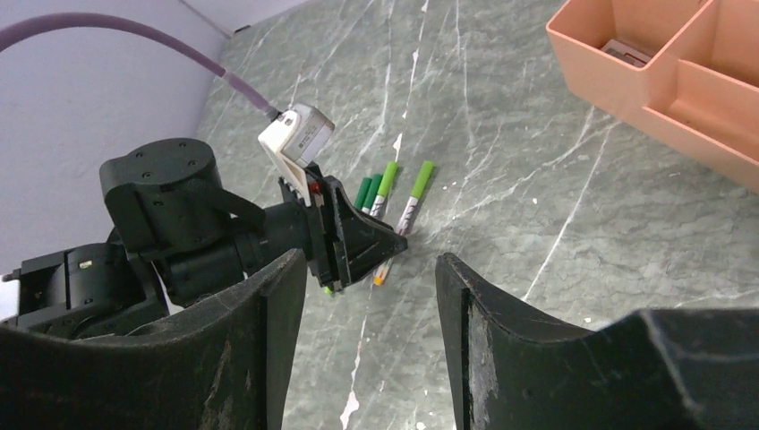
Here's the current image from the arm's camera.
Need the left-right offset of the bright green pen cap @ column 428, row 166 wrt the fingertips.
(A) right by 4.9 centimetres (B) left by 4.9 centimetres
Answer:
(A)
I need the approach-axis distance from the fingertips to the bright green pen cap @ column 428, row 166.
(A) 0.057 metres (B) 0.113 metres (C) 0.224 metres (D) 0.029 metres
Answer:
(C)
